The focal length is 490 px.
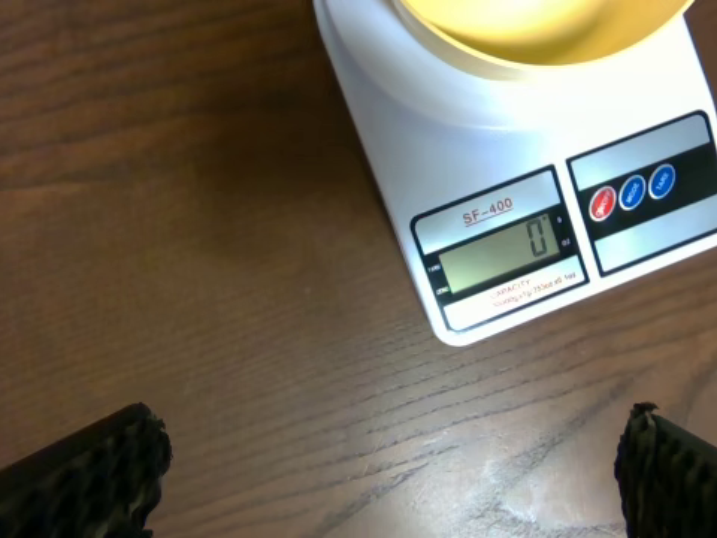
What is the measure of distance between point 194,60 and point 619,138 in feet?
0.635

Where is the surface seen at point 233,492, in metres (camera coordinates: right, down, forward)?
(-0.058, 0.105, 0.232)

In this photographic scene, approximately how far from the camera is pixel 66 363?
9.17 inches

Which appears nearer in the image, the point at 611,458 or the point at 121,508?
the point at 121,508

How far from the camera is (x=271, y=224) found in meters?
0.229

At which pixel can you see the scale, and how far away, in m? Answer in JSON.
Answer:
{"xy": [395, 135], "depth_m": 0.203}

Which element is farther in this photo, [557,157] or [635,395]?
[635,395]

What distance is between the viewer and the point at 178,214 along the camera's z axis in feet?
0.754

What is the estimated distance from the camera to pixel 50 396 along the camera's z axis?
0.766 ft

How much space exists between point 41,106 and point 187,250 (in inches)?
3.63

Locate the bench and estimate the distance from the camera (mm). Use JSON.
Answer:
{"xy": [141, 224], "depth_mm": 230}

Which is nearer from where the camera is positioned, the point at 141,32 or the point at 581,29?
the point at 581,29

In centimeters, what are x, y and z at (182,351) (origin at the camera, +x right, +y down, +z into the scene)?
(-8.1, 3.8, 23.1)

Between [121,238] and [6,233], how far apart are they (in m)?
0.052

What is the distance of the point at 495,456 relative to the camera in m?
0.228

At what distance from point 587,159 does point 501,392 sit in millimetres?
114

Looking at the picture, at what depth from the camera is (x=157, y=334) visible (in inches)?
9.11

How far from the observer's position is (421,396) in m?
0.229

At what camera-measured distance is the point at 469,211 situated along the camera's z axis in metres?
0.205
